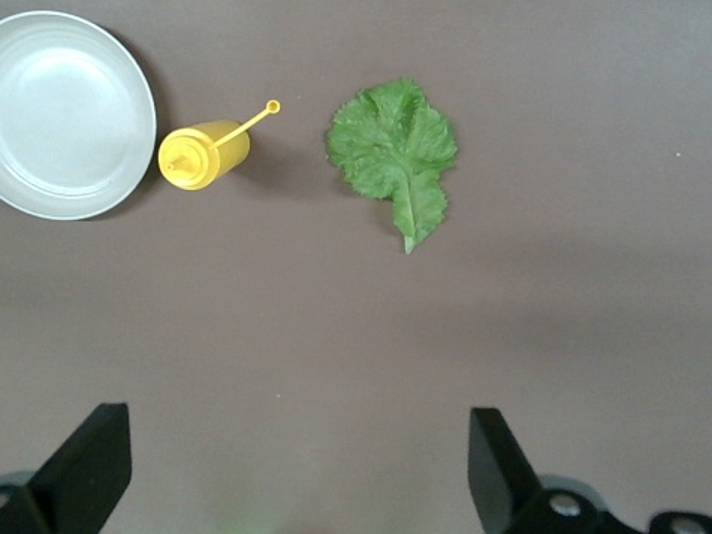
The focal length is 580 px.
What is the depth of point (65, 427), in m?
0.649
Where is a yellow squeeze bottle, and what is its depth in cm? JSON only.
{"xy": [207, 151], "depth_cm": 43.2}
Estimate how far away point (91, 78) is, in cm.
56.1
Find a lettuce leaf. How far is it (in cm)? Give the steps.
Pixel: (395, 151)
Endpoints: (353, 98), (447, 209)
Size in the image = √((447 − 353)² + (209 − 98)²) = 145 px
Physical size ≈ 14.4 cm
Distance = focal length × physical size ÷ size in the image = 580 × 14.4 ÷ 145 = 57.6 cm
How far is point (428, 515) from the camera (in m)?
0.668
